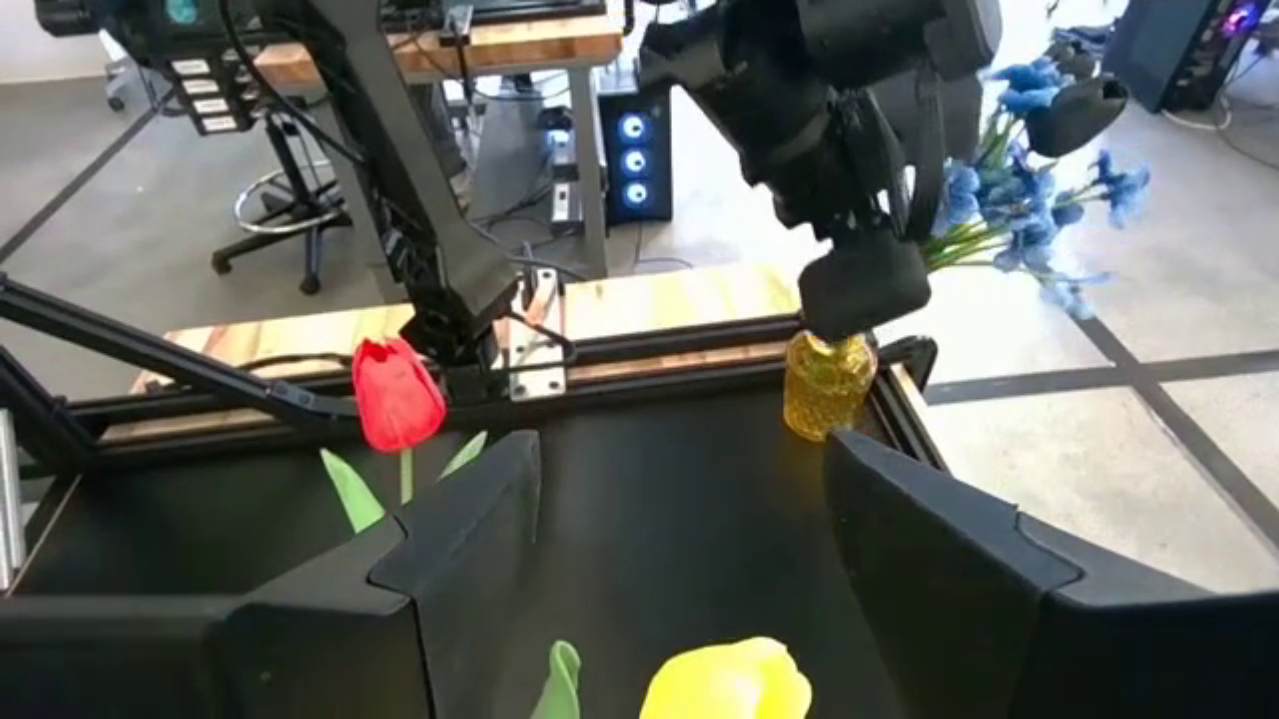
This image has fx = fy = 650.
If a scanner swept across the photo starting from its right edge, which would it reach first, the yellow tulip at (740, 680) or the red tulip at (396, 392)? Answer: The yellow tulip
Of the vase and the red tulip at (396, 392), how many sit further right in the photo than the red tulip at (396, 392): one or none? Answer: One
